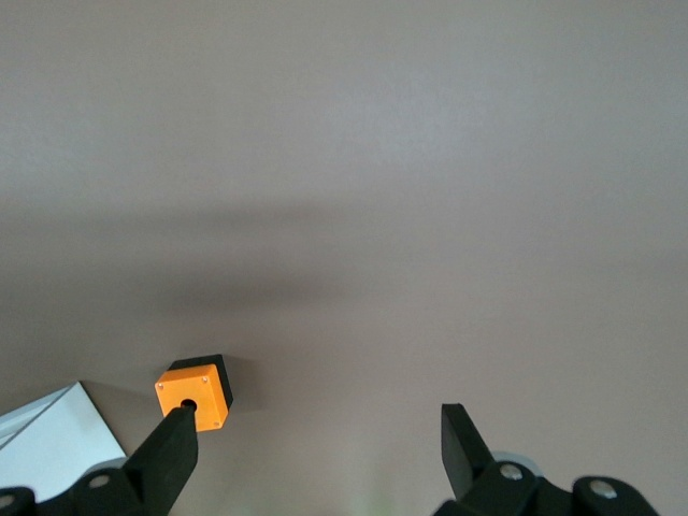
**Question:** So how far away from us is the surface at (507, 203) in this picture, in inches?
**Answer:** About 21.3 in

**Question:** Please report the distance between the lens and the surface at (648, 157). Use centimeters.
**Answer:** About 52.7 cm

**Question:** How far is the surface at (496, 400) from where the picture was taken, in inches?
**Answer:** About 24.0 in

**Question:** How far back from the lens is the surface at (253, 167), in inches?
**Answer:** About 20.9 in

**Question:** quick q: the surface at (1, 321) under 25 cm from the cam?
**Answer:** No

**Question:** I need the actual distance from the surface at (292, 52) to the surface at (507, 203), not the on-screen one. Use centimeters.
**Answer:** About 33.0 cm

